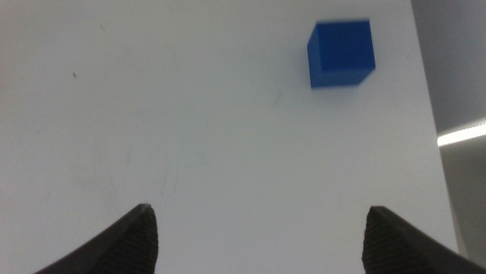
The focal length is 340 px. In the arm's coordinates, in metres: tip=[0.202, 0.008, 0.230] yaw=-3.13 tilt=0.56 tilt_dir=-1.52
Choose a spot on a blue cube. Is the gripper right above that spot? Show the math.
Blue cube: at (339, 46)
Spot straight below the gripper: (255, 216)
Error right in the image ≈ 0.075 m
Error up in the image ≈ 0.151 m
Image right, in the arm's axes = (cos(yaw), sin(yaw)) = (cos(-3.13), sin(-3.13)) = (-1.000, -0.012)
Image up, in the arm's axes = (-sin(yaw), cos(yaw)) = (0.012, -1.000)
Move = error right × image right + error up × image up = 0.075 × (-1.000, -0.012) + 0.151 × (0.012, -1.000) = (-0.073, -0.152) m
New position = tip + move = (0.202, 0.008) + (-0.073, -0.152) = (0.129, -0.144) m
Length of the move = √((-0.073)² + (-0.152)²) = 0.169 m
Lined up (within 0.02 m)? 0.169 ≥ 0.02, so no
